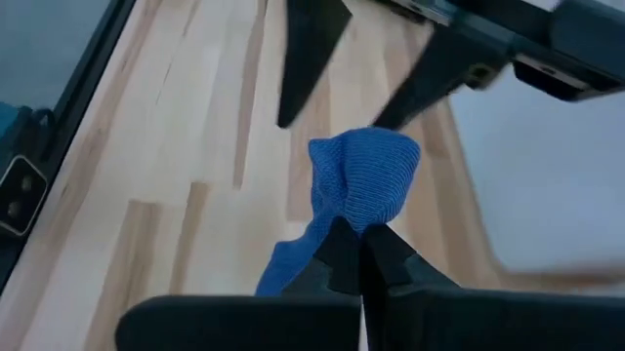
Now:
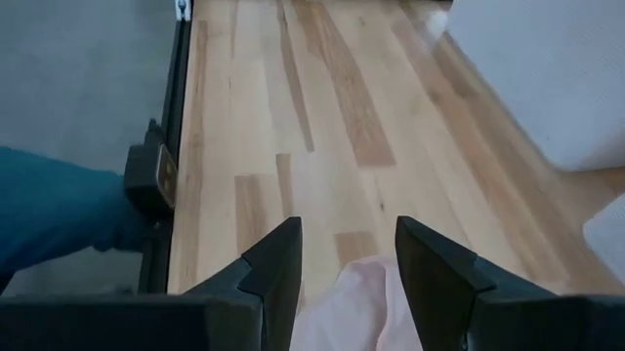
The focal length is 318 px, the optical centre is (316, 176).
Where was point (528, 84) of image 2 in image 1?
[501, 166]
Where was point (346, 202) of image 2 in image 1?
[256, 263]
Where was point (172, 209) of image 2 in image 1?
[23, 235]
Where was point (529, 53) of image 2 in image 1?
[512, 134]
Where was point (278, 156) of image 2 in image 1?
[194, 186]
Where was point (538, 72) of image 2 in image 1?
[514, 159]
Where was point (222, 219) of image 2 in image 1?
[91, 258]
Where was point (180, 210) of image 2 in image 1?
[37, 235]
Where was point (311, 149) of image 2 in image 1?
[237, 185]
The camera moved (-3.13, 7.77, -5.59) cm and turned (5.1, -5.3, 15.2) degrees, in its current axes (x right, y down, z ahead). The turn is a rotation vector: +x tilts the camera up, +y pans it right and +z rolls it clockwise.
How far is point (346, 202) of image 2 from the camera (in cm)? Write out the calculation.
In image 1: (256, 263)
Lens distortion: small
With the camera's turn undone = (256, 263) rotated by (-5.1, 5.3, -15.2) degrees = (313, 302)
Disparity in y = 302 − 202 = 100 px
Pixels from centre = 302 − 176 = 126 px
Depth = (focal length × move down − pixels from centre × move ahead) ÷ disparity = (318 × 7.77 − 126 × (-5.59)) ÷ 100 = (2470.86 − (-704.34)) ÷ 100 = 3175.2 ÷ 100 = 31.8 cm
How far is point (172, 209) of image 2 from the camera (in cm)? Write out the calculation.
In image 1: (23, 235)
Lens distortion: small
With the camera's turn undone = (23, 235) rotated by (-5.1, 5.3, -15.2) degrees = (93, 327)
Disparity in y = 327 − 209 = 118 px
Pixels from centre = 327 − 176 = 151 px
Depth = (focal length × move down − pixels from centre × move ahead) ÷ disparity = (318 × 7.77 − 151 × (-5.59)) ÷ 118 = (2470.86 − (-844.09)) ÷ 118 = 3314.95 ÷ 118 = 28.1 cm
